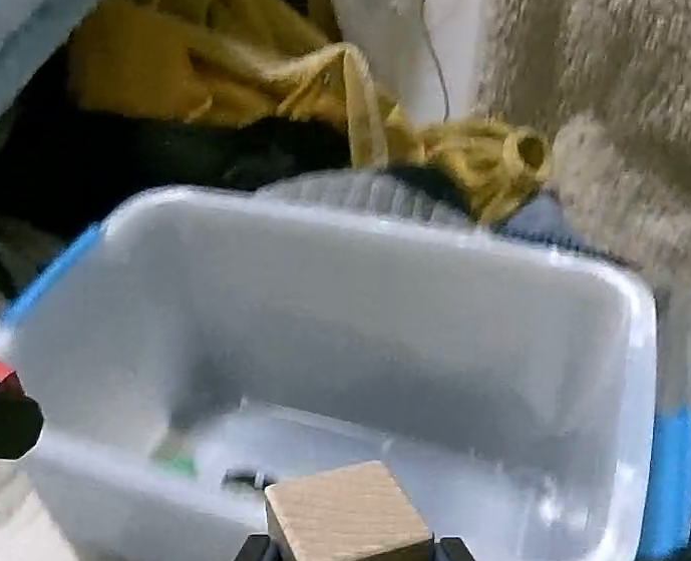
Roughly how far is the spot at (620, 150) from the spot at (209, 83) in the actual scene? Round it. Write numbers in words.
Thirty-one centimetres
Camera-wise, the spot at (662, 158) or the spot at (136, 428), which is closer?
The spot at (136, 428)
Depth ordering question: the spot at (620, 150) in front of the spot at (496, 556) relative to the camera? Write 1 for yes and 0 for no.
0
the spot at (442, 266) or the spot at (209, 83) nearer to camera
The spot at (442, 266)
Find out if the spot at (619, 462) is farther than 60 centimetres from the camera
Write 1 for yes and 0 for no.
0
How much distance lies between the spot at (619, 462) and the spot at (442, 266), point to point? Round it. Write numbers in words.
Fourteen centimetres
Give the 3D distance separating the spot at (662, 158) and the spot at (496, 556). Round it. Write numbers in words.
Thirty centimetres
